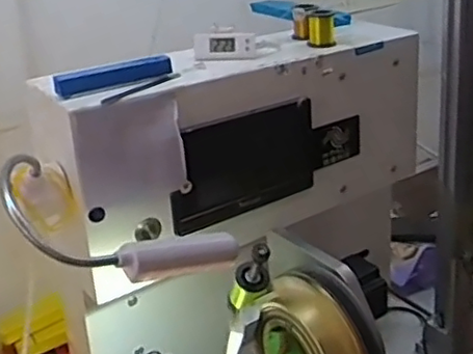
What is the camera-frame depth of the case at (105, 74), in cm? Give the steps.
Edge pixels: (53, 88), (171, 64)
Real size across the line of sight ≈ 8.9 cm
Apparent size = √((171 − 53)² + (88 − 64)²) = 120 px
Focal length ≈ 640 px
Distance = focal length × real size ÷ apparent size = 640 × 8.9 ÷ 120 = 47.5 cm
